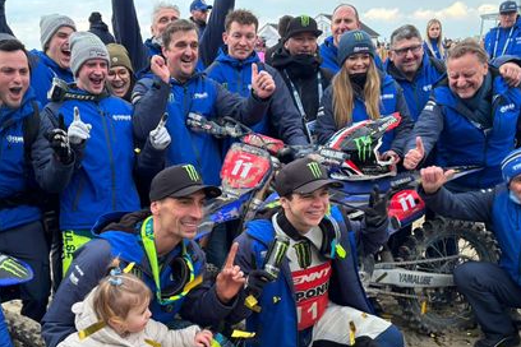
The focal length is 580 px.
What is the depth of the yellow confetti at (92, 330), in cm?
266.6
